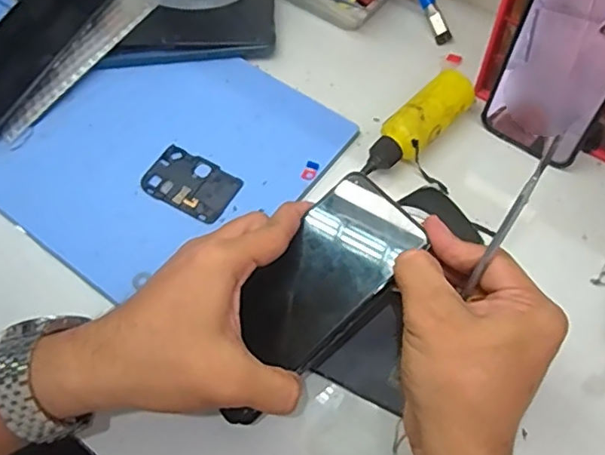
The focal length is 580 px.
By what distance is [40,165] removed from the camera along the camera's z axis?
45.5 cm

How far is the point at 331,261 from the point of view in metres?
0.349

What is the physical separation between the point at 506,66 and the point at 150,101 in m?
0.280

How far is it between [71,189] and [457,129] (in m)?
0.303

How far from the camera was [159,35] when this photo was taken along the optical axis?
497 millimetres

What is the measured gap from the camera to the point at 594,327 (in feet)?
1.271

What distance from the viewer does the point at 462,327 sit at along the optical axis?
0.280 meters

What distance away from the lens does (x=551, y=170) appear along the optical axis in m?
0.442

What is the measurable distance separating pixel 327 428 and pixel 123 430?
0.419 ft

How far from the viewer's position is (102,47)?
18.97 inches

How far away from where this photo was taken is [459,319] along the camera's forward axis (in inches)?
11.07

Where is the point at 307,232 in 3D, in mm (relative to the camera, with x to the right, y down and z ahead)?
(4, 3, 359)

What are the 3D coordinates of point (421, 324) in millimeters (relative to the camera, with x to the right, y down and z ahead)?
(58, 47, 283)

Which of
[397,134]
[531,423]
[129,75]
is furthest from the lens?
[129,75]

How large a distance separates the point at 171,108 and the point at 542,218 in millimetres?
302

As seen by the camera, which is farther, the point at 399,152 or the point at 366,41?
the point at 366,41

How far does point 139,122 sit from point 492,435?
346 millimetres

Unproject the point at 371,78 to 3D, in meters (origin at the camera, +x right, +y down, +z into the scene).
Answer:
(0.060, -0.129, 0.501)

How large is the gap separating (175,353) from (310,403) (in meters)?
0.118

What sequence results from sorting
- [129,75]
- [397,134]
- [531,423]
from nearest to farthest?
[531,423]
[397,134]
[129,75]

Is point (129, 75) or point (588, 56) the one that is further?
point (129, 75)

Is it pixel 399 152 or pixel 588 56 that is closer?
pixel 588 56

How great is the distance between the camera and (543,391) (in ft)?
1.217
